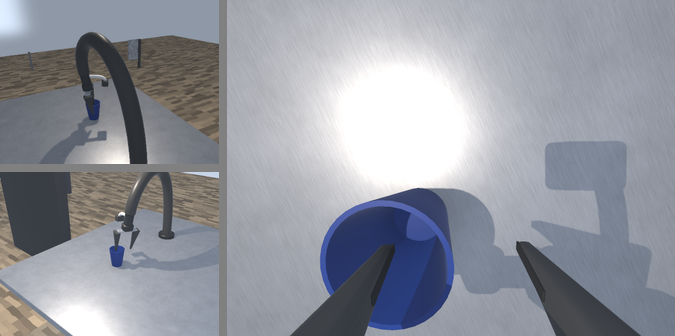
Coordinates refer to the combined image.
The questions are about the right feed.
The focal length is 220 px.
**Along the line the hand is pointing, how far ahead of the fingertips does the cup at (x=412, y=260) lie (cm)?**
3.6 cm.

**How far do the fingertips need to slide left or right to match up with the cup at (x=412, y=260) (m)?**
Left: 0.031 m.

